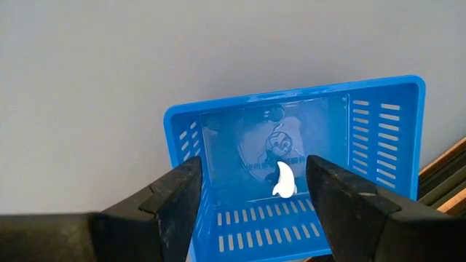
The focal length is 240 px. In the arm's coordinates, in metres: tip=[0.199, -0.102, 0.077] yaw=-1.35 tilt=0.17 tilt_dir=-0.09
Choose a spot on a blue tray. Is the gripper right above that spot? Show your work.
Blue tray: pixel (378, 145)
Spot straight below the gripper: (237, 133)
Gap right in the picture ≈ 0.101 m
Gap up in the picture ≈ -0.004 m
Picture right, in the arm's axes = (cos(yaw), sin(yaw)) = (cos(-1.35), sin(-1.35)) = (0.219, -0.976)
Picture up, in the arm's axes = (-sin(yaw), cos(yaw)) = (0.976, 0.219)
Move = gap right · picture right + gap up · picture up = 0.101 · (0.219, -0.976) + (-0.004) · (0.976, 0.219) = (0.018, -0.099) m
Target = tip + move = (0.199, -0.102) + (0.018, -0.099) = (0.217, -0.201) m
Distance to move = √(0.018² + (-0.099)²) = 0.101 m
Lined up (within 0.02 m)? 0.101 ≥ 0.02, so no
